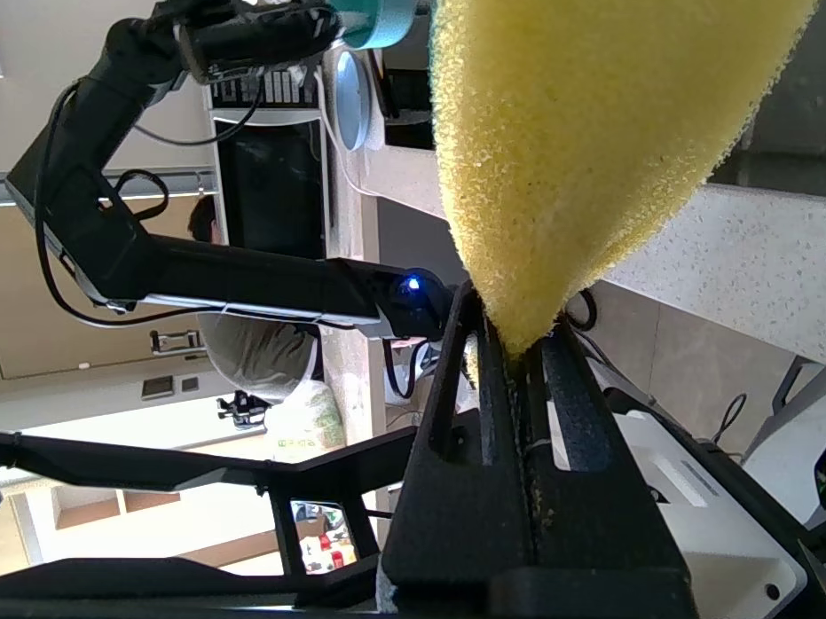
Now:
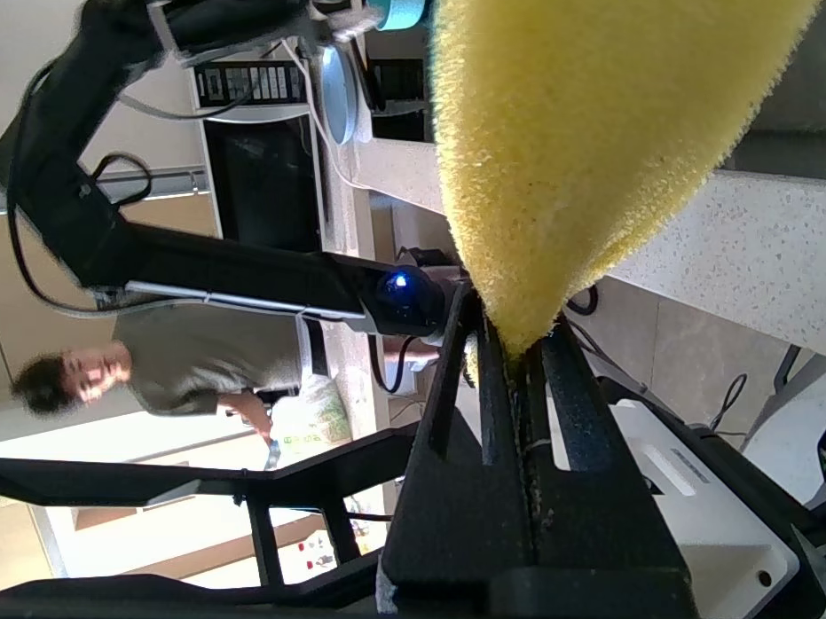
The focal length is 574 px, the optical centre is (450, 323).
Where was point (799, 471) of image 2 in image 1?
[796, 492]
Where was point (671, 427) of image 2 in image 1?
[680, 440]
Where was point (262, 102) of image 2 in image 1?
[273, 105]
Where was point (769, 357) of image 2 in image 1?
[767, 379]
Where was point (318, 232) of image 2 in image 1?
[323, 237]
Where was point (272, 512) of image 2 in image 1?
[294, 505]
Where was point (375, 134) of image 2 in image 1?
[387, 141]
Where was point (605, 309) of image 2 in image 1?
[604, 325]
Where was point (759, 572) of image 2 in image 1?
[767, 585]
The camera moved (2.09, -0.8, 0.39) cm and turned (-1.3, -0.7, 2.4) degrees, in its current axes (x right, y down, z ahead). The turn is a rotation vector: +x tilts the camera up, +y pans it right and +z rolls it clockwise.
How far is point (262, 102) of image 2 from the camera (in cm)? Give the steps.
In image 1: (273, 105)
Lens distortion: small
Without the rotation = (273, 105) rotated by (1.3, 0.7, -2.4) degrees = (270, 98)
Shift in x = 270 - 262 = 8 px, too small to triangulate
Estimated depth ≈ 131.7 cm
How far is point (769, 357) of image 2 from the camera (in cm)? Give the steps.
In image 1: (767, 379)
Lens distortion: small
Without the rotation = (767, 379) rotated by (1.3, 0.7, -2.4) degrees = (777, 353)
Shift in x = 777 - 769 = 8 px, too small to triangulate
Estimated depth ≈ 135.3 cm
